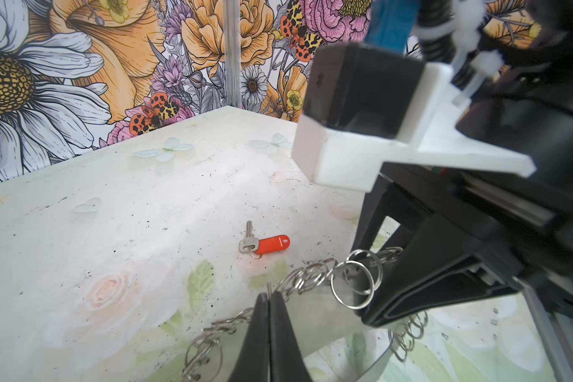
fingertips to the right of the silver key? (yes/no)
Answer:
Yes.
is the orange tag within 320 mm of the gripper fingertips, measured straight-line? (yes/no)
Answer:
Yes.
